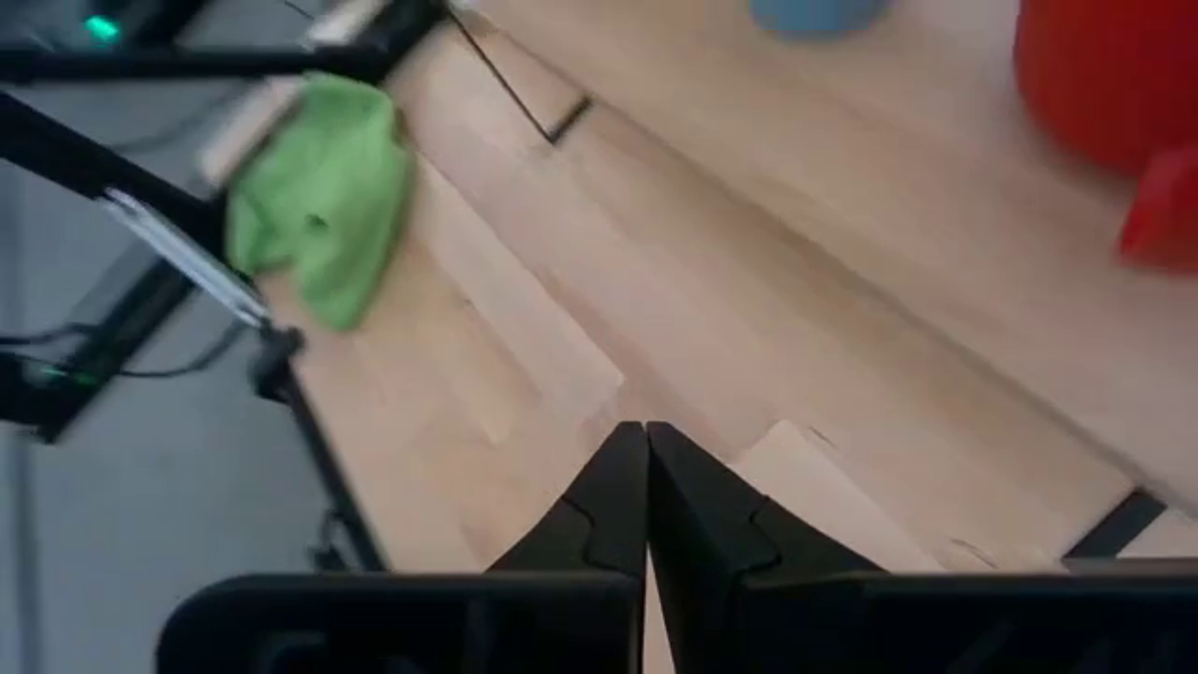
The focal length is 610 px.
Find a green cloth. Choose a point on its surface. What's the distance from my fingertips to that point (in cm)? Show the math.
Where the fingertips would meet: pixel (654, 446), depth ~ 10.9 cm
Green cloth: pixel (322, 188), depth ~ 47.0 cm
Forward = object depth - fingertip depth = 47.0 - 10.9 = 36.1 cm
Right of the fingertips ~ -22.3 cm
Down from the fingertips ~ -13.9 cm
Straight-line distance = sqrt(forward**2 + right**2 + down**2) = sqrt(36.1**2 + (-22.3)**2 + (-13.9)**2) = 44.7 cm
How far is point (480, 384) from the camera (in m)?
0.402
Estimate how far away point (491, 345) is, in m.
0.409
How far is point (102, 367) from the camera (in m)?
0.588
